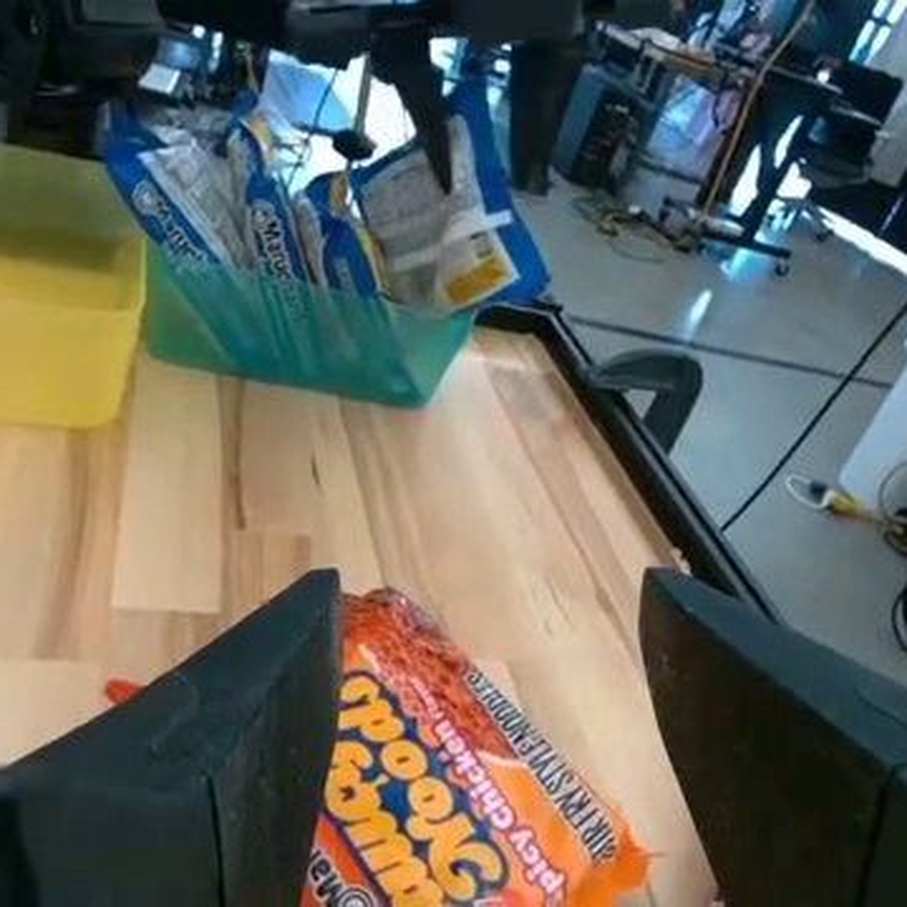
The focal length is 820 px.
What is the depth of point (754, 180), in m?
4.34
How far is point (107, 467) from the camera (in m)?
0.37
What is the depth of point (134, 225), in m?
0.51
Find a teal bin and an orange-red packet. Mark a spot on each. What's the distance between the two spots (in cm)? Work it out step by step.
Teal bin: at (238, 323), depth ≈ 44.5 cm
Orange-red packet: at (462, 817), depth ≈ 24.1 cm
Offset in the image plane ≈ 21.2 cm
Depth offset = 44.5 - 24.1 = 20.4 cm
Straight-line distance = √(offset in the image plane² + depth offset²) = √(21.2² + 20.4²) = 29.4 cm
